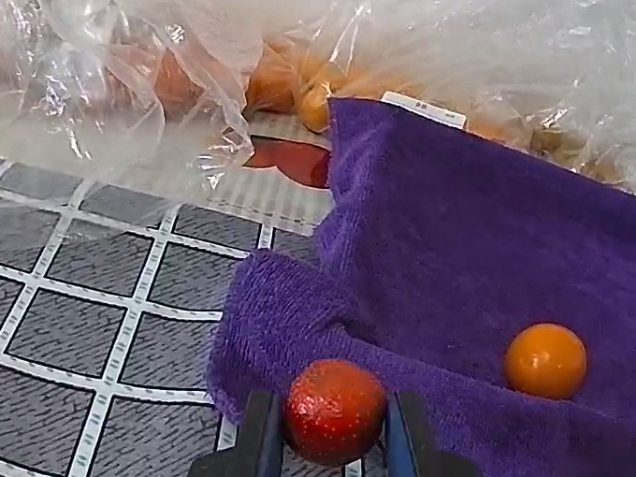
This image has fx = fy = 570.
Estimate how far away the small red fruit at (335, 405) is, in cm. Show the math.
Physical span ~ 2.2 cm
Opposite edges: (322, 464), (345, 361)
Span in the image = sqrt((345 - 322)**2 + (464 - 361)**2) = 106 px
Distance = focal length * physical span / span in the image = 570 * 2.2 / 106 = 11.8 cm
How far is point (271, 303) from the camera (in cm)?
17.2
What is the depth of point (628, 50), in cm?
39.2
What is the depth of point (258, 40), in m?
0.338
